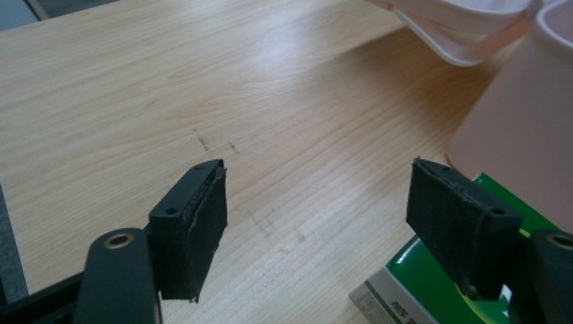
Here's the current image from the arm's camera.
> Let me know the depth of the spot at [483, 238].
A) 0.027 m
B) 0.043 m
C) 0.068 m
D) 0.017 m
C
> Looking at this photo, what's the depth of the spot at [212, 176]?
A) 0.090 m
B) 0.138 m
A
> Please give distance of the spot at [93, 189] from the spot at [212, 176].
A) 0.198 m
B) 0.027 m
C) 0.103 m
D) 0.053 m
A
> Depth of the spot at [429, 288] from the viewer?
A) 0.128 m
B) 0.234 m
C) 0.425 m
A
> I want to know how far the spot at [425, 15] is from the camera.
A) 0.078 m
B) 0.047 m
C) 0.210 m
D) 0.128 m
C
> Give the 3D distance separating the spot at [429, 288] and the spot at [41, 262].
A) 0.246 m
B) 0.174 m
A
